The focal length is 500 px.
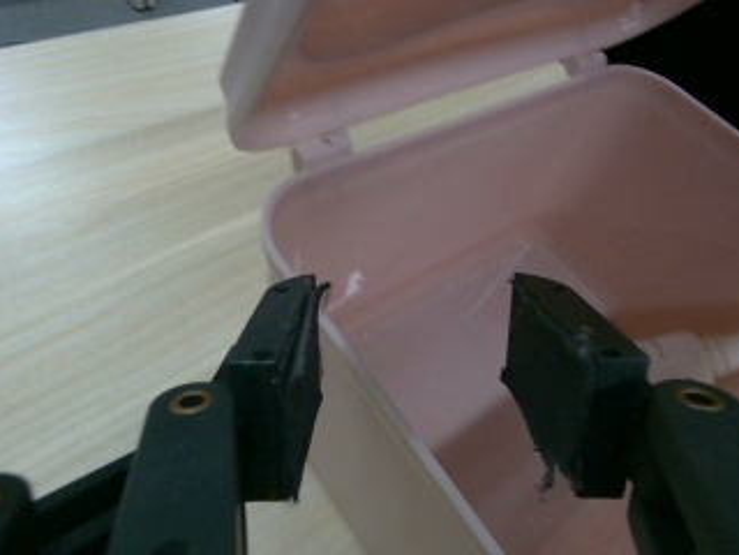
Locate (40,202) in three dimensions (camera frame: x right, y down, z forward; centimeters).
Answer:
(-18.8, -4.3, 28.7)

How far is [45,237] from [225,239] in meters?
0.10

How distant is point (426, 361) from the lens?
27.1 cm

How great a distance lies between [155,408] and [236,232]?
0.24 metres

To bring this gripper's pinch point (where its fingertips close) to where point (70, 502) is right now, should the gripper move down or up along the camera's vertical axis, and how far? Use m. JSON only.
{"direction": "down", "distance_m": 0.020}

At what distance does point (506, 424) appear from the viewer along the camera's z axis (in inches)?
10.17

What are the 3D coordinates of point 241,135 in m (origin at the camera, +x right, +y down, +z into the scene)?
(-0.039, -0.043, 0.153)

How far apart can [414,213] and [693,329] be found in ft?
0.55

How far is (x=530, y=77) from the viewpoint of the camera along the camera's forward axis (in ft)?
1.55

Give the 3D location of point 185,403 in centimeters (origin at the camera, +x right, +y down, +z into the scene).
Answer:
(-2.5, 1.7, 6.9)

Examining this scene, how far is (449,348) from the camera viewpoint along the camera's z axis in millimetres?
279

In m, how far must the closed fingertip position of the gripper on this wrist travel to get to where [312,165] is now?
0.07

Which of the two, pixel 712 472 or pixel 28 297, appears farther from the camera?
pixel 28 297

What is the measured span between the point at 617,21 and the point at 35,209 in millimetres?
317

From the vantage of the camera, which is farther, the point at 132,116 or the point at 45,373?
the point at 132,116

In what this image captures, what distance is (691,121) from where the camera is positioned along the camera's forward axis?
0.23m

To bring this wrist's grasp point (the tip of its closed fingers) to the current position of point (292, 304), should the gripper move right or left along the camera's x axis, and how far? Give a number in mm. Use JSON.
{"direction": "left", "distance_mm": 25}

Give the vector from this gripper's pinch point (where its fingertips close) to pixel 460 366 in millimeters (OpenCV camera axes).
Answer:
(39, 41, 160)

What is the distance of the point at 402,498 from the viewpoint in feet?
0.41

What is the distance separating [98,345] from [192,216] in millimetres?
94

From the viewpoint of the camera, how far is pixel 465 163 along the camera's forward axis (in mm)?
220

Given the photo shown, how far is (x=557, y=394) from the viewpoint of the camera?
8.1 cm

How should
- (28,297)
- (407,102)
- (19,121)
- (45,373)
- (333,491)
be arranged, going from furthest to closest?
(19,121) → (28,297) → (45,373) → (333,491) → (407,102)

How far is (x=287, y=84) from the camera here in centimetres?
15.0

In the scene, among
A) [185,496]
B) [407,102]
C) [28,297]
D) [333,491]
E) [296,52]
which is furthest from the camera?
[28,297]

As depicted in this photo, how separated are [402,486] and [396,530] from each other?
0.05m

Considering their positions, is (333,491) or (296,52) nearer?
(296,52)
